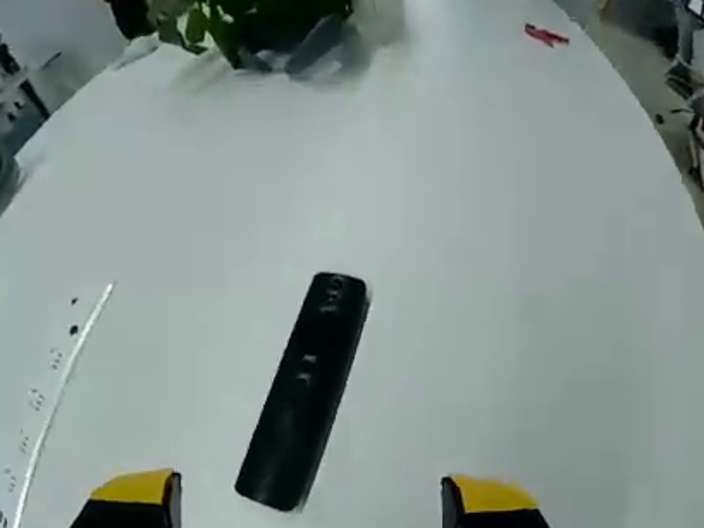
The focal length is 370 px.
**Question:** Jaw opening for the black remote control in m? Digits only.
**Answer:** 0.041

